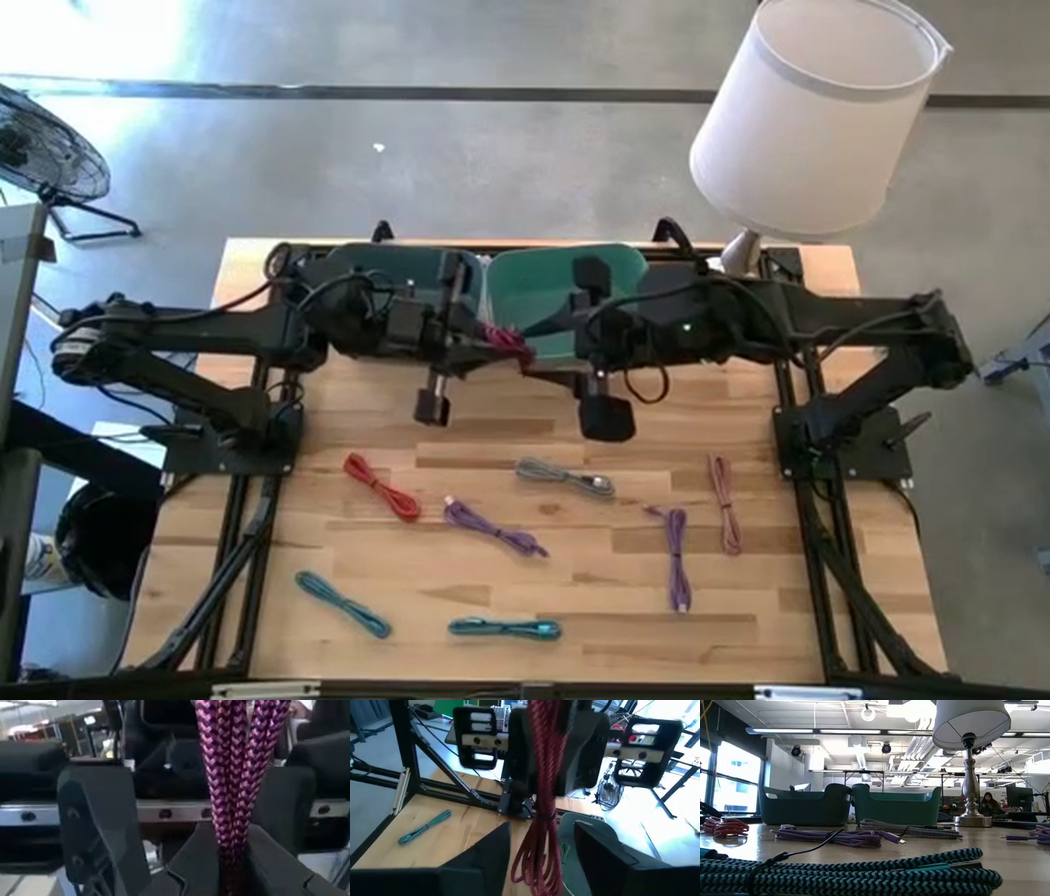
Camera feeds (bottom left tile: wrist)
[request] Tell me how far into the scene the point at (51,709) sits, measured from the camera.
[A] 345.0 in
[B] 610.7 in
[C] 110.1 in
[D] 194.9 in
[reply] [D]
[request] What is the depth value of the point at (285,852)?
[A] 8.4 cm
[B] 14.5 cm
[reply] [A]
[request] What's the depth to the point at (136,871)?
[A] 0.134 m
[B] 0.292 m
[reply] [A]
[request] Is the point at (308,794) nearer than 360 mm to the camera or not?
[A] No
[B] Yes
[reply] [B]
